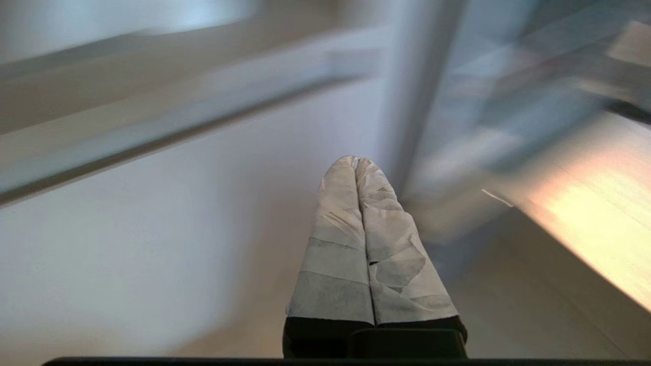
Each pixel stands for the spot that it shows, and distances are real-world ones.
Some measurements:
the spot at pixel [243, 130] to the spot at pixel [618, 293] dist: 1519 mm
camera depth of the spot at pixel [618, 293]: 1182 mm
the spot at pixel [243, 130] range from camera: 257 mm
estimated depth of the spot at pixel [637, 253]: 1255 mm
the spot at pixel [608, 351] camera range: 1092 mm
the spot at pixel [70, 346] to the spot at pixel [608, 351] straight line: 1475 mm
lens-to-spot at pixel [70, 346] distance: 321 mm
